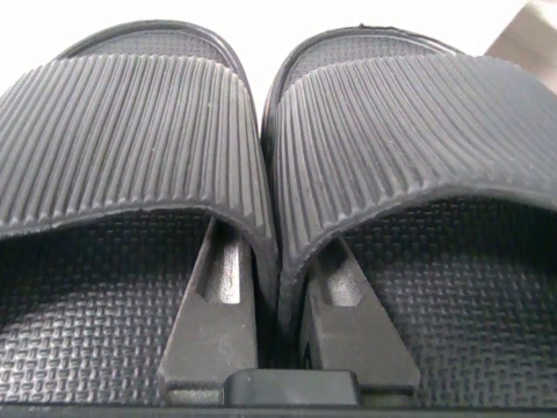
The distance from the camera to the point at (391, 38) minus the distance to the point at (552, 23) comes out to -275 millimetres.
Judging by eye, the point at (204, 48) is 134 millimetres from the camera.
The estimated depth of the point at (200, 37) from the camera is 138 millimetres.
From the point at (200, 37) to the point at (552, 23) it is 440 millimetres.
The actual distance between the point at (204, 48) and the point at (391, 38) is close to 69 millimetres.
